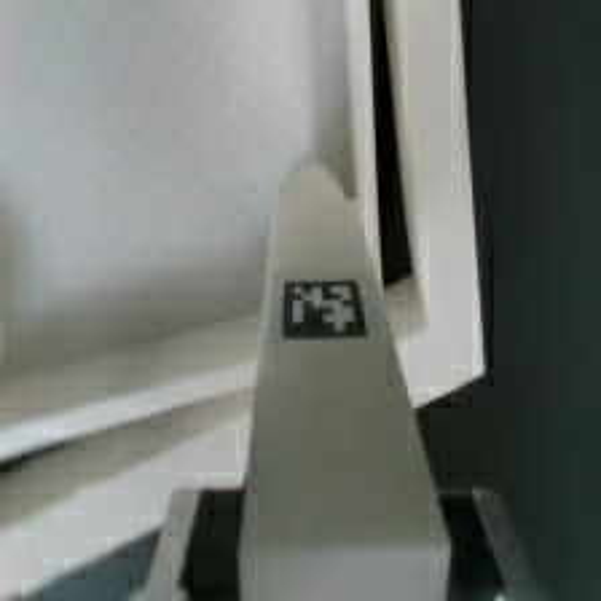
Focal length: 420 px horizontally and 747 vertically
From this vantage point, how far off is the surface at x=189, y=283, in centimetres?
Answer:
19
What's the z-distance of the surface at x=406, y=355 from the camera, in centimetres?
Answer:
17
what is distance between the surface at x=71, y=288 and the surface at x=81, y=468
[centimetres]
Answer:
5
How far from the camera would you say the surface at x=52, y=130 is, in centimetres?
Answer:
18
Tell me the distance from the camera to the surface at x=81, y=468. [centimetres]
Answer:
19
